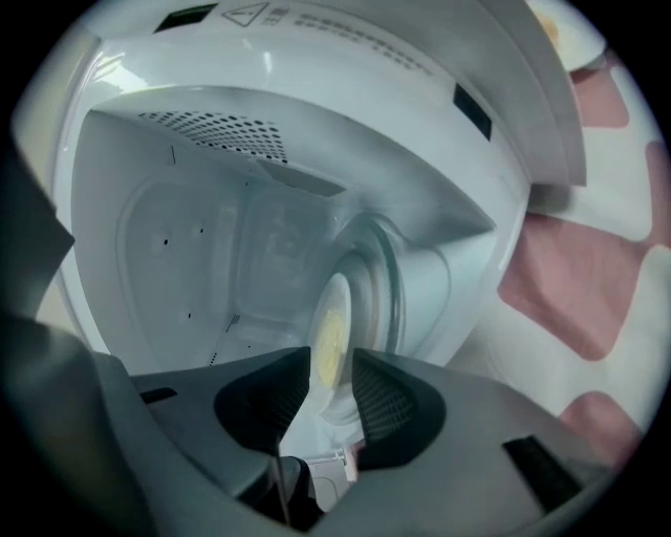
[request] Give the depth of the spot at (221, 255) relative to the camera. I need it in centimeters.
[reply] Somewhere near 22.2cm.
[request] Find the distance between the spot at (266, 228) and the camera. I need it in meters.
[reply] I'd estimate 0.262m.
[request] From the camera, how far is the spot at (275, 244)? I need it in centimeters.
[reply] The spot at (275, 244) sits about 27.7cm away.
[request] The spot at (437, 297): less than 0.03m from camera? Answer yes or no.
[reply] No
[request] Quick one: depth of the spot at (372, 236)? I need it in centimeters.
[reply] I'd estimate 14.8cm.
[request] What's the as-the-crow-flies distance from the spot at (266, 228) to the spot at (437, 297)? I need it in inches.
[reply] Close to 10.6in.
